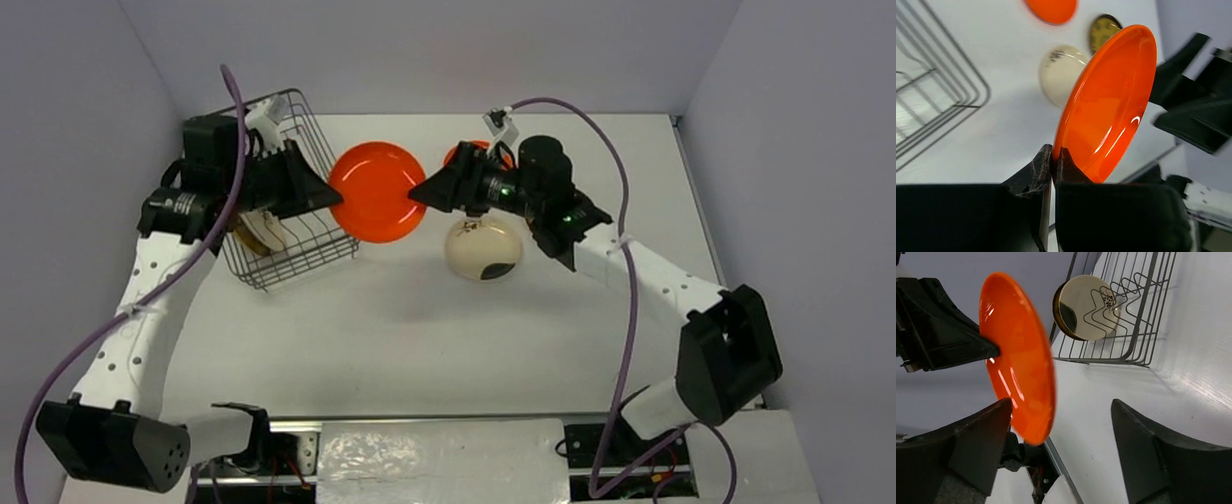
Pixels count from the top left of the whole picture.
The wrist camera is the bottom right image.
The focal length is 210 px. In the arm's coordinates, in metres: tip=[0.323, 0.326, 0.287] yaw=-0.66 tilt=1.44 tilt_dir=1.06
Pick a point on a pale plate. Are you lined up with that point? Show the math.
Pale plate: pixel (1086, 307)
Where the gripper would land if it went straight down: (1060, 402)
Error right in the image ≈ -0.123 m (measured in the arm's xy plane; from this camera angle, the point appears right of the landing spot)
Error up in the image ≈ 0.313 m
Image right, in the arm's axes = (cos(yaw), sin(yaw)) = (cos(-0.66), sin(-0.66)) = (0.790, -0.613)
Image up, in the arm's axes = (-sin(yaw), cos(yaw)) = (0.613, 0.790)
Move = error right · image right + error up · image up = -0.123 · (0.790, -0.613) + 0.313 · (0.613, 0.790) = (0.095, 0.323) m
Goal = tip + move = (0.323, 0.326) + (0.095, 0.323) = (0.418, 0.649) m
Length of the move = √(0.095² + 0.323²) = 0.337 m
Lined up (within 0.02 m)? 0.337 ≥ 0.02, so no
